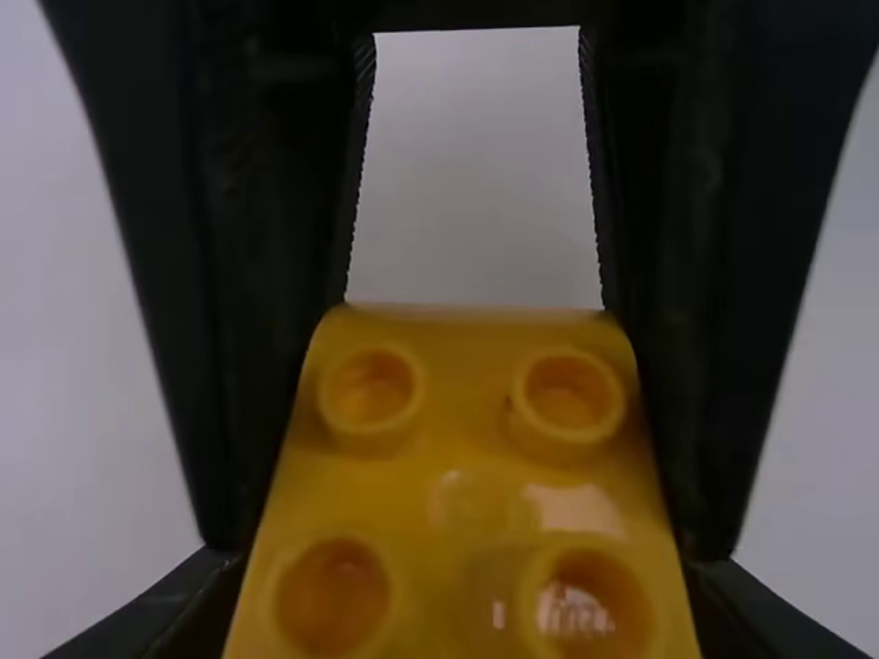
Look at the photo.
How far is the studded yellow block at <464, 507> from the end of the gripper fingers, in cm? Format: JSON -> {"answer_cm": 4.2}
